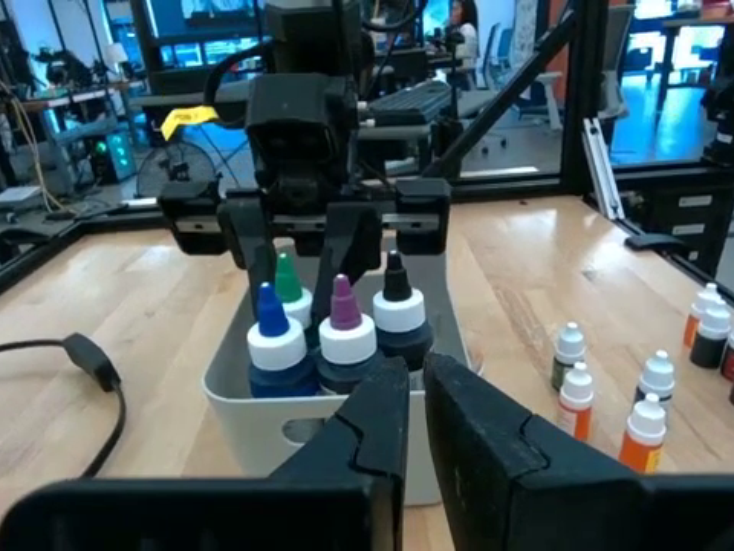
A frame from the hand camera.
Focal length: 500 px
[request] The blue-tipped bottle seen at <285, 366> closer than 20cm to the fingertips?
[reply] Yes.
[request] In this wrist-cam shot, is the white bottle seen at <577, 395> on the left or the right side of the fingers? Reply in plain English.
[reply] Relative to my fingers, the white bottle seen at <577, 395> is on my right.
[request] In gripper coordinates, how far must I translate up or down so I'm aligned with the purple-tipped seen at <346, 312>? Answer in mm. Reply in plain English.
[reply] For the arm to point straight at the purple-tipped seen at <346, 312>, its up/down shift in the end effector's frame is 41mm down.
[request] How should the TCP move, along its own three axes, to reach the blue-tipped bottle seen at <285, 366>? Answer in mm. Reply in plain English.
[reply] In the tool frame, the offset from the fingertips to the blue-tipped bottle seen at <285, 366> is 50mm left, 69mm down and 121mm forward.
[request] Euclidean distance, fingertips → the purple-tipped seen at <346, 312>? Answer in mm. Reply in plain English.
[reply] From the end effector fingertips to the purple-tipped seen at <346, 312> it is 131mm.
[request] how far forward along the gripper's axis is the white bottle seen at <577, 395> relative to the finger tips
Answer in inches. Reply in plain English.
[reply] In the pointing direction, the distance still to close between the jaws and the white bottle seen at <577, 395> is 6.0in.
